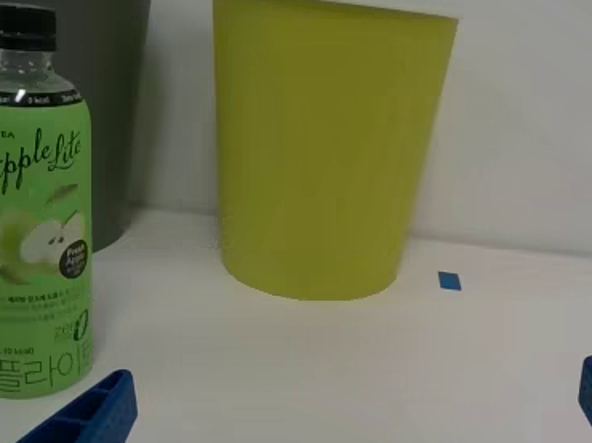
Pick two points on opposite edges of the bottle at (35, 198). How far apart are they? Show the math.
Actual size: about 20.5 cm
Endpoints: (35, 7), (35, 395)
Apparent size = 395 - 7 = 388 px
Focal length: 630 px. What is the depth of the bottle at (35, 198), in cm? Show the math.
Depth = focal length * actual size / apparent size = 630 * 20.5 / 388 = 33.3 cm
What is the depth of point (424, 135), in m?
0.503
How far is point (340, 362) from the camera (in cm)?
41.9
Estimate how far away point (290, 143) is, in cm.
45.4
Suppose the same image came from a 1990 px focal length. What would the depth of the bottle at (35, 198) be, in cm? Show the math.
Depth = focal length * actual size / apparent size = 1990 * 20.5 / 388 = 105.1 cm
